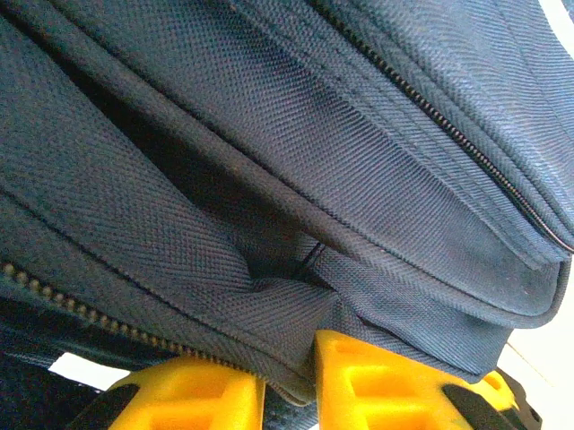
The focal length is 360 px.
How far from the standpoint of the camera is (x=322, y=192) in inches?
3.47

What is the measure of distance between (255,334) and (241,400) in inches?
0.52

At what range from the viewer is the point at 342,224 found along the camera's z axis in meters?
0.091

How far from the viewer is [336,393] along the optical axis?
62 mm

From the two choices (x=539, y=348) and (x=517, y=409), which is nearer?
(x=517, y=409)

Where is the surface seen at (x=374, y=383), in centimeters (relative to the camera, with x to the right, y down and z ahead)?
(1.8, 3.4, 7.1)

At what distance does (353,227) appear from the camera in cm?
9.2

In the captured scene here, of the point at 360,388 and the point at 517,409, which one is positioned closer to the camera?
the point at 360,388

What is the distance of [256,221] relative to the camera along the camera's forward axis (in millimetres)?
92

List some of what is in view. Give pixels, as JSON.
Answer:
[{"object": "zip", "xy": [92, 313]}]

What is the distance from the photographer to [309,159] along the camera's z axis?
86mm

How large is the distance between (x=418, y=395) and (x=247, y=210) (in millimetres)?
55

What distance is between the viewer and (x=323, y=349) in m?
0.078

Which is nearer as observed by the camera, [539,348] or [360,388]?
[360,388]

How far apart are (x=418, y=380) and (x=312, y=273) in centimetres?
4.1

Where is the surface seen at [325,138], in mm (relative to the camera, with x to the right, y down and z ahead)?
(10, -19, 86)

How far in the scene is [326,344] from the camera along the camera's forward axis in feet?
0.264

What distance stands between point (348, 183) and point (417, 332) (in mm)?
56
